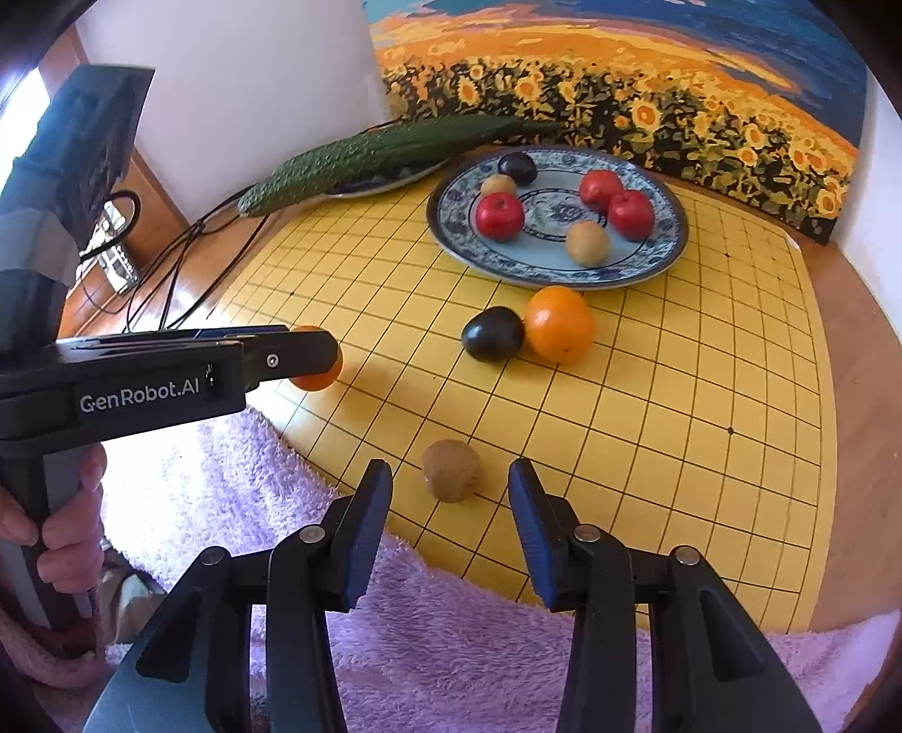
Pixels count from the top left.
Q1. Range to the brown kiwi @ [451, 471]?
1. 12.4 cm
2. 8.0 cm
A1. 1. 12.4 cm

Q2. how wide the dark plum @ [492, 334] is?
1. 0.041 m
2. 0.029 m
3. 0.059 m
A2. 2. 0.029 m

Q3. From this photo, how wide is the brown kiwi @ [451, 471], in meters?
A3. 0.022 m

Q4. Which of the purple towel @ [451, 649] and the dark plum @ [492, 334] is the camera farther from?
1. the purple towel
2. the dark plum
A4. 2. the dark plum

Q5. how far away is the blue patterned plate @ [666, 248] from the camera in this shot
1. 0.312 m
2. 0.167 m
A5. 2. 0.167 m

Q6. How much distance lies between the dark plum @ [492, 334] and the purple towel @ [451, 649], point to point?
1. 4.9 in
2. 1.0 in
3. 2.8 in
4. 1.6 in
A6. 1. 4.9 in

